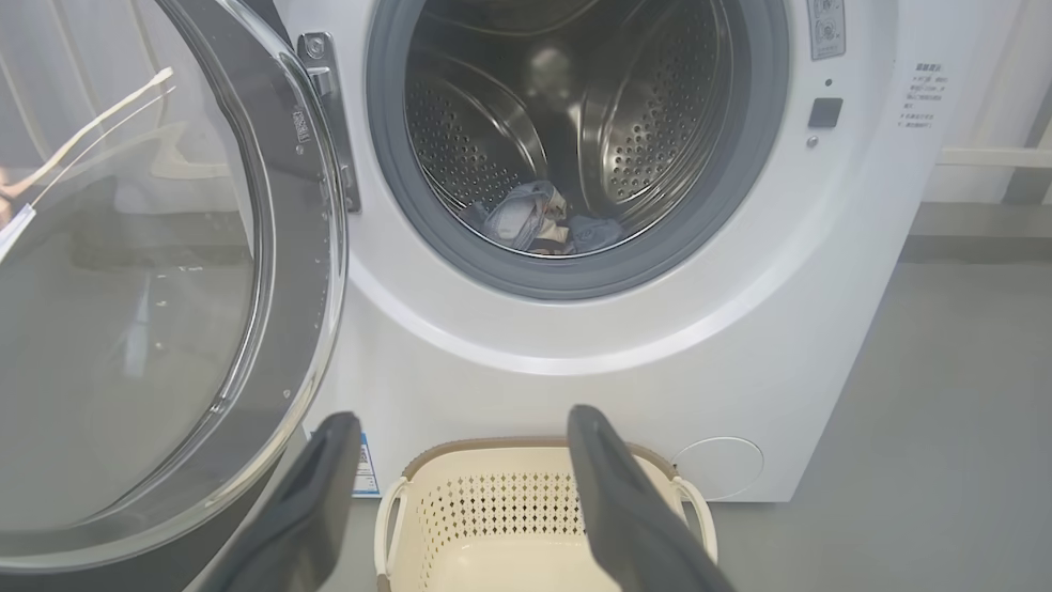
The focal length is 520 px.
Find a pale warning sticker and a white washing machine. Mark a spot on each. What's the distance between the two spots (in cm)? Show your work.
Pale warning sticker: at (928, 78), depth ~ 36.4 cm
White washing machine: at (757, 81), depth ~ 38.7 cm
Difference in the image plane ~ 11.6 cm
Depth difference = 38.7 - 36.4 = 2.3 cm
Distance = sqrt(difference in the image plane**2 + depth difference**2) = sqrt(11.6**2 + 2.3**2) = 11.8 cm
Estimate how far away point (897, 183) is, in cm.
40.7
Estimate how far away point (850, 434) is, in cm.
72.4
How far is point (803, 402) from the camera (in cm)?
53.0
